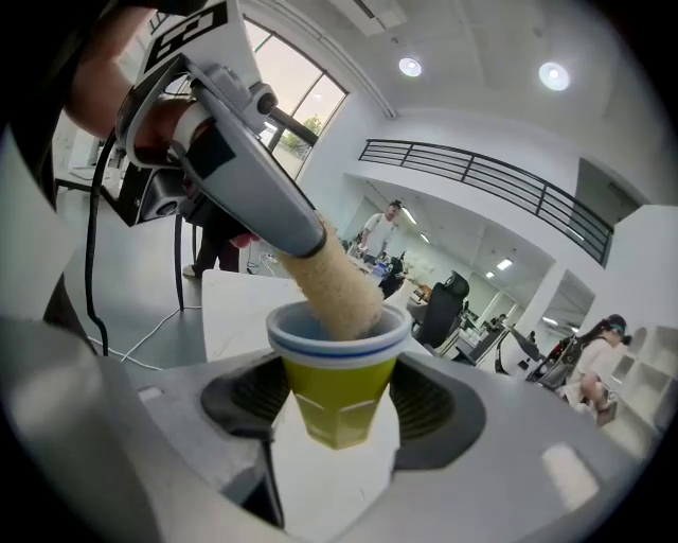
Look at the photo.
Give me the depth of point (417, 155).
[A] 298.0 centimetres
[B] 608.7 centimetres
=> A
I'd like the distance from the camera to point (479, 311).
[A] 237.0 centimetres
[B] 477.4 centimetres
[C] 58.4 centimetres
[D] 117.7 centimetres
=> B
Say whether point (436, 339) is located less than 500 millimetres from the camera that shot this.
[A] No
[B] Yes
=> A
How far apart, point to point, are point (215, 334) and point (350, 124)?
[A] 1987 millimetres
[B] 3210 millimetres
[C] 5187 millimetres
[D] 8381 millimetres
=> C
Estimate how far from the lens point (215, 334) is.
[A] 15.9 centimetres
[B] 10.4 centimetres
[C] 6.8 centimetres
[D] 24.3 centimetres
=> D
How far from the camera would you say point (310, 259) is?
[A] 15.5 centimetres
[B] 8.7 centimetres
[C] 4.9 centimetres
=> B
